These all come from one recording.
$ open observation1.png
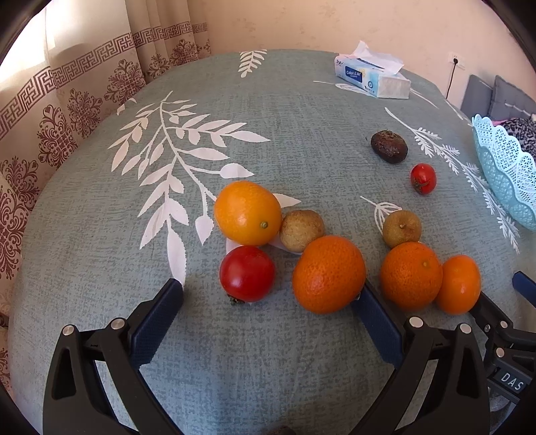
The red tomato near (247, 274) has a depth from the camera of ninety-five millimetres.
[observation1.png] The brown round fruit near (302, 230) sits one hundred eight millimetres from the camera.
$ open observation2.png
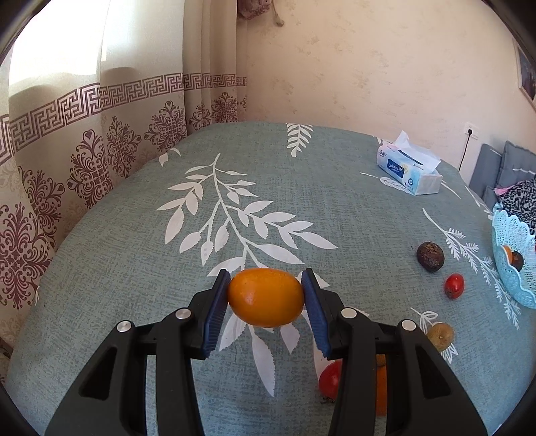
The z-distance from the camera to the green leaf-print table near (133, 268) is one hundred sixty-four millimetres.
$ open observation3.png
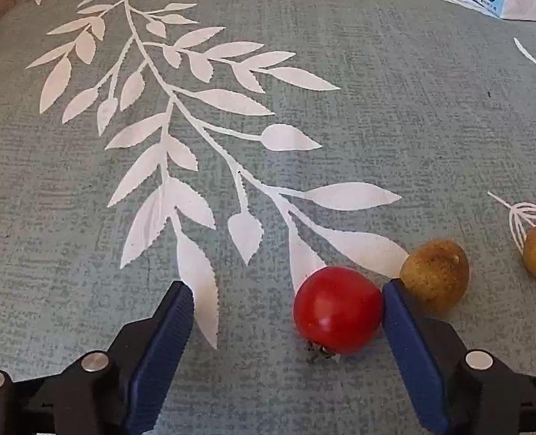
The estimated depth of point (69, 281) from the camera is one hundred thirty-six millimetres.
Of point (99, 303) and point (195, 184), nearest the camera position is point (99, 303).
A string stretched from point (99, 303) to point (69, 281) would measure eighteen millimetres.
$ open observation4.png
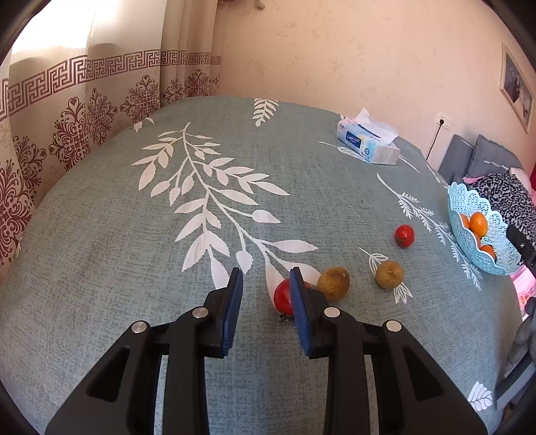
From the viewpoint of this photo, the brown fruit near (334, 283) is one hundred forty-two millimetres away.
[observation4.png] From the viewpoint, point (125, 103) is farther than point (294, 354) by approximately two hundred fifty-three millimetres.
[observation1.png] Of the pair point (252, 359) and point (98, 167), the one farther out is point (98, 167).
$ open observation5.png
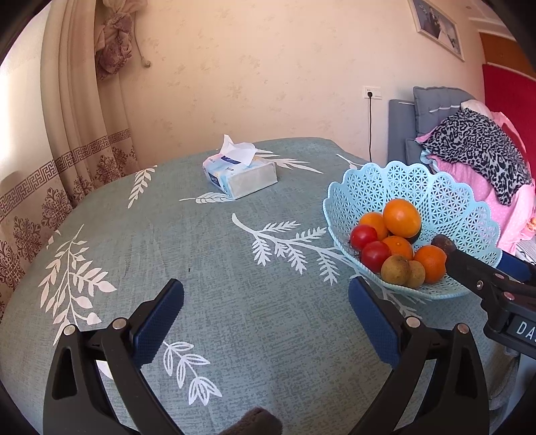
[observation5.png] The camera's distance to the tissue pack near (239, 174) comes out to three hundred twenty-one millimetres.
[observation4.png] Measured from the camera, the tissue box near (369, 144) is three hundred forty-four millimetres away.
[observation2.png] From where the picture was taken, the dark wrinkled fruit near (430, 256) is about one hundred seventy-two millimetres away.
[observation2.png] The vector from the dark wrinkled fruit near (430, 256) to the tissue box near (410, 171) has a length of one hundred ninety-three millimetres.
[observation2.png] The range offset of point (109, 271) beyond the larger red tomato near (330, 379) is sixty millimetres.
